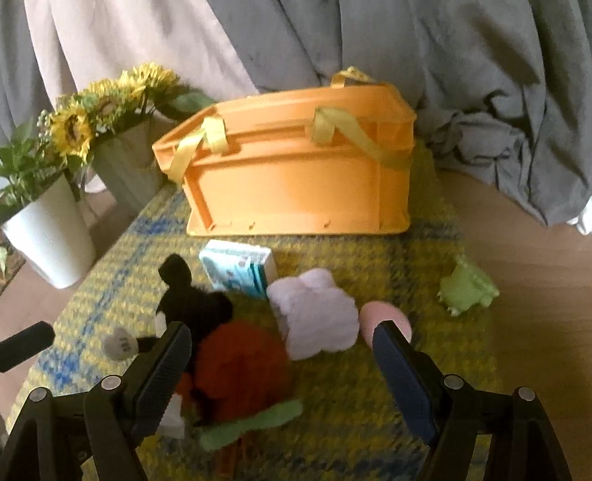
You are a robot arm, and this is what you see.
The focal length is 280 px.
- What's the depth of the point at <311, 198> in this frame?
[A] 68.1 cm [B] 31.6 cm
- [B] 31.6 cm
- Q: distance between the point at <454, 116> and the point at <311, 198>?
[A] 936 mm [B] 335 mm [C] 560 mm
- [B] 335 mm
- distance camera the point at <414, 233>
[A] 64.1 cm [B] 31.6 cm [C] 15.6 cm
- [B] 31.6 cm
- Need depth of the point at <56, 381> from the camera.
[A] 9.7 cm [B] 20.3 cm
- [B] 20.3 cm
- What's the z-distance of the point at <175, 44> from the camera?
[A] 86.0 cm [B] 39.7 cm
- [B] 39.7 cm
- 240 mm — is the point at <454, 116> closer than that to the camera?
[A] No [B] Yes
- [A] No
